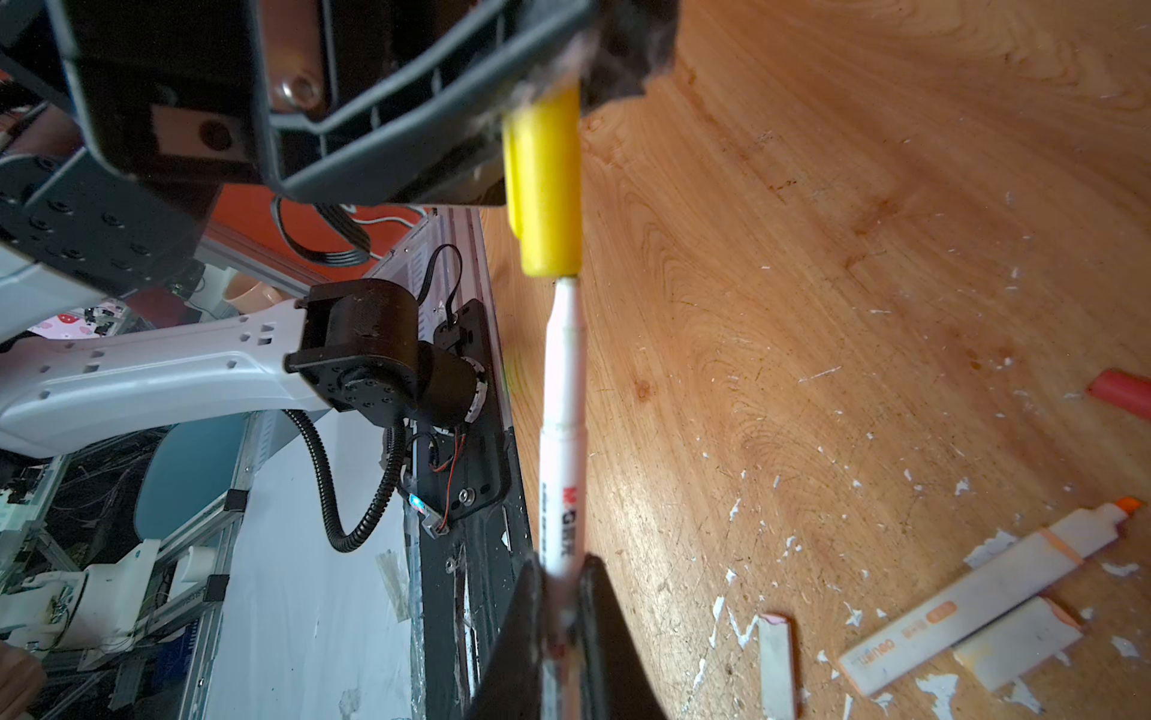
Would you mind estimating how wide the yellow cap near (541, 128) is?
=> 1.3 centimeters
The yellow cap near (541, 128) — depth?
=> 6.3 centimeters
